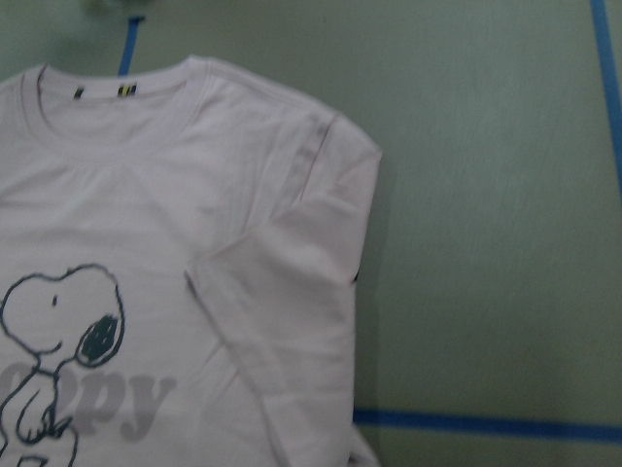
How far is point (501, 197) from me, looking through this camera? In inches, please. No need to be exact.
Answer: 12 inches.
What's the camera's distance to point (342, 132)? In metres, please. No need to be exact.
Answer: 0.35 metres.
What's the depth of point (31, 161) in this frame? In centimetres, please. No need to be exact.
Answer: 40 centimetres.
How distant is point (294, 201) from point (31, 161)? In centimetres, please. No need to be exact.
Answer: 25 centimetres.
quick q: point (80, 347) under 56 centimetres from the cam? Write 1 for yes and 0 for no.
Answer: 1
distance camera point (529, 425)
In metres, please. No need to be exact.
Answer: 0.27 metres.
